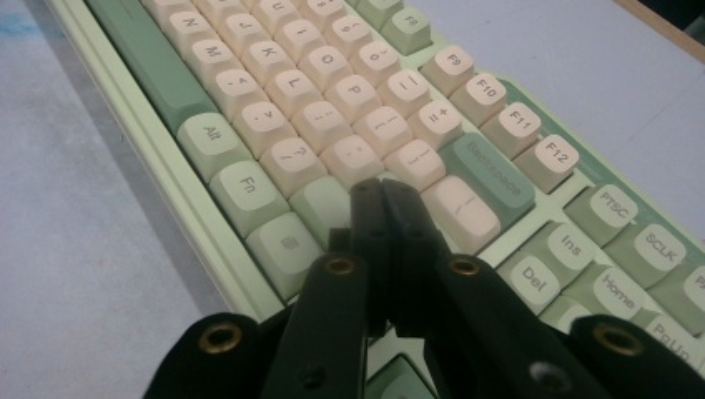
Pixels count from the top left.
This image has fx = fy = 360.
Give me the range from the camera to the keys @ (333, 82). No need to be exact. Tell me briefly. About 14 centimeters.
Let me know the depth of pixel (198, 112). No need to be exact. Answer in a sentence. I'd estimate 13 centimeters.
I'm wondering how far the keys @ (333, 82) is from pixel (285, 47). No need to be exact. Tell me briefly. Around 3 centimeters, point to point.
